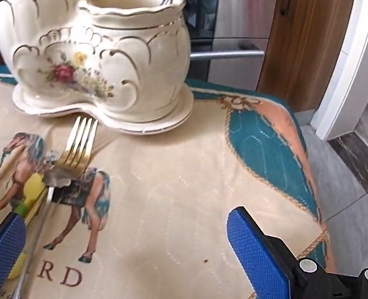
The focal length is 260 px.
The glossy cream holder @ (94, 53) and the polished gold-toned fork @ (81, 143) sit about 85 mm from each other.
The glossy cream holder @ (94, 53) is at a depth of 164 mm.
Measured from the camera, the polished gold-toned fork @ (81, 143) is 214 mm away.
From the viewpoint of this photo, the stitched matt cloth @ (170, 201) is 186 mm away.
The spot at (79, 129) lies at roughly 226 mm from the camera.
